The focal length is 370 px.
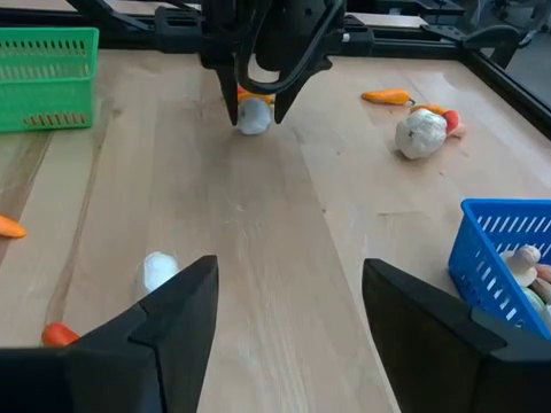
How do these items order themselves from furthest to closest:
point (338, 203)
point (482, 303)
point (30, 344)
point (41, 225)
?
point (338, 203), point (41, 225), point (482, 303), point (30, 344)

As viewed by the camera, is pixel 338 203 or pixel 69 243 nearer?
pixel 69 243

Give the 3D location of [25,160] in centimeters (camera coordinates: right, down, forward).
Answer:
(-21.8, -4.1, 31.1)

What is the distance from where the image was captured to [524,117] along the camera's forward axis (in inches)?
18.59

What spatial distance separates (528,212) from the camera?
26.5cm

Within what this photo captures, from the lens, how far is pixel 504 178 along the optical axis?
1.238 ft

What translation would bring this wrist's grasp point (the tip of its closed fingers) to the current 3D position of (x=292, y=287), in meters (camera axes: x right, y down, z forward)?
(0.005, 0.037, 0.147)

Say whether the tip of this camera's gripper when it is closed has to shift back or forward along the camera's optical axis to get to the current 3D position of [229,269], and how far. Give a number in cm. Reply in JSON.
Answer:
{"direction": "forward", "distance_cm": 15.1}

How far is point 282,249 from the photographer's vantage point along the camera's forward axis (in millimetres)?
279

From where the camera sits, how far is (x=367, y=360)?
0.227 m

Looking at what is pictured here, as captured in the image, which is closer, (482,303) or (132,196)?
(482,303)

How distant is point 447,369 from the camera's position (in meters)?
0.068

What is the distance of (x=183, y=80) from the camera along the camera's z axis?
43.9cm

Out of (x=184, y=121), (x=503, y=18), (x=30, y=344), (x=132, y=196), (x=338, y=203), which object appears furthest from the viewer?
(x=503, y=18)

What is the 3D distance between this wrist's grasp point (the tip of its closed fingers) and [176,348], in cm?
4.9

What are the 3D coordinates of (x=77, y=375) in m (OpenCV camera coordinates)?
(-0.019, 0.016, 0.035)

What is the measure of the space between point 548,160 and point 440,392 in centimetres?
43.7

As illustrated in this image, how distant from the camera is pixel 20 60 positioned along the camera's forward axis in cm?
37.7

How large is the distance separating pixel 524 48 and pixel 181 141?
3.733m

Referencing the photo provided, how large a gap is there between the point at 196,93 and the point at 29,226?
233 mm

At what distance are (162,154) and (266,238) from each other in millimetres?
133

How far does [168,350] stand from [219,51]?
26.7cm

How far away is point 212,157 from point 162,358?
296mm

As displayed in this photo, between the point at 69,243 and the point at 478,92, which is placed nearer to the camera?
the point at 69,243

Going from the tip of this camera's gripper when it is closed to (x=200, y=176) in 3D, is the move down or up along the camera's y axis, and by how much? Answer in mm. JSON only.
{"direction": "up", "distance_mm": 46}

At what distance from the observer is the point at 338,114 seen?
427 millimetres

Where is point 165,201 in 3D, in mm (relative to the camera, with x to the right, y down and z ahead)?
(-90, -4, 298)
